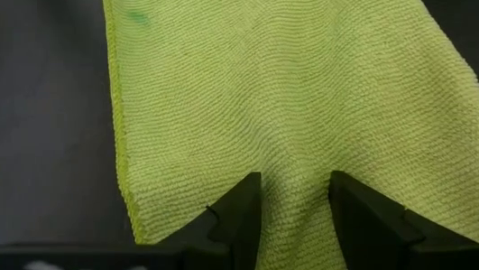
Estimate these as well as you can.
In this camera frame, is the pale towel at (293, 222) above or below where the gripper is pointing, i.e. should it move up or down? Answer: Down.
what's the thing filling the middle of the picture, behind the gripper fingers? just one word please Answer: towel
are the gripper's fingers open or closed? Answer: they're open, with a gap between the tips.
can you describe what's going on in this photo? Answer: a yellow-green towel with a ribbed texture is lying on a dark surface, with some soft wrinkles and a small green stain near its top left. two black gripper fingers reach in from the bottom, over the towel.
